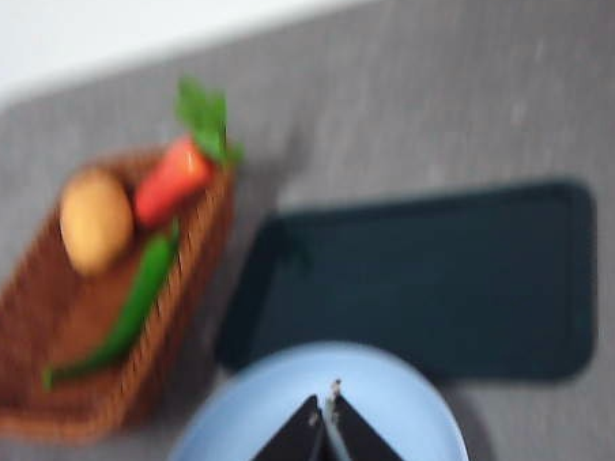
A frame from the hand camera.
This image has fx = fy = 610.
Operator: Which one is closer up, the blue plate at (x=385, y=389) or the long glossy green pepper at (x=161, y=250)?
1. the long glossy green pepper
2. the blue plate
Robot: 2.
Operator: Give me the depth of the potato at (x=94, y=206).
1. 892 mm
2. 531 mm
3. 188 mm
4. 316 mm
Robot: 2.
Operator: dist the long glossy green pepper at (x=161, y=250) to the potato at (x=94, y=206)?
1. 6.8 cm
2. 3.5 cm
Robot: 1.
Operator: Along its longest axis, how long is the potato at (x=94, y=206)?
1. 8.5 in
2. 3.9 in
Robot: 2.
